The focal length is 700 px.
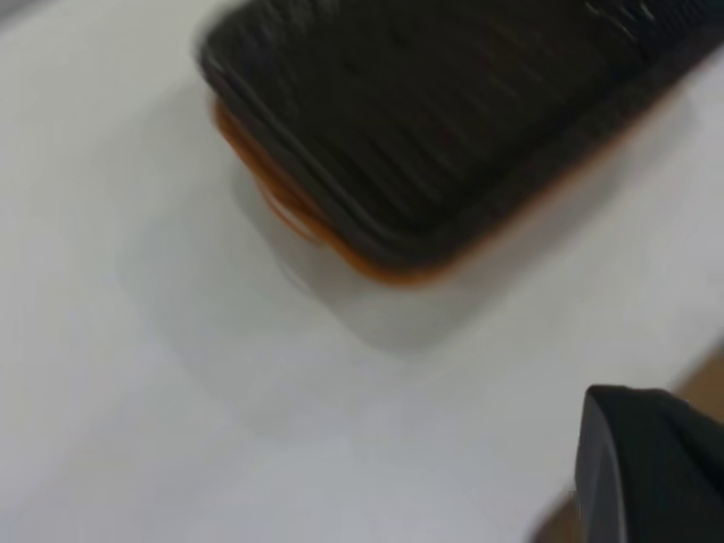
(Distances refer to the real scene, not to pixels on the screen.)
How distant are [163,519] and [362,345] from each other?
0.154 metres

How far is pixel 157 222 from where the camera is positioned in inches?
19.24

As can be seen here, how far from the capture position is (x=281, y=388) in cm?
43.4

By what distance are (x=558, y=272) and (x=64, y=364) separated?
0.325 meters

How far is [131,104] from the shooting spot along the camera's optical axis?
0.533m

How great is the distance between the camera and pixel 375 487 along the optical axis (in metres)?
0.407

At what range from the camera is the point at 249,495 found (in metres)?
0.406

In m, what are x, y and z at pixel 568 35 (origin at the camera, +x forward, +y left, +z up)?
(0.496, -0.145, 0.166)

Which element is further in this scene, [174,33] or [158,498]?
[174,33]

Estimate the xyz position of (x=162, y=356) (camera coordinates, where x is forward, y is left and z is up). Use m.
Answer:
(0.445, 0.127, -0.054)

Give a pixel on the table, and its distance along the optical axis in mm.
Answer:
(169, 375), 440 mm

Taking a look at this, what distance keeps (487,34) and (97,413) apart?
364mm

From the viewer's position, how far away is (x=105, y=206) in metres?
0.496

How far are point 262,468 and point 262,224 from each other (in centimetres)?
16.6

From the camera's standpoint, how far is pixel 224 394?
17.05 inches

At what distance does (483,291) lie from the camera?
1.512ft
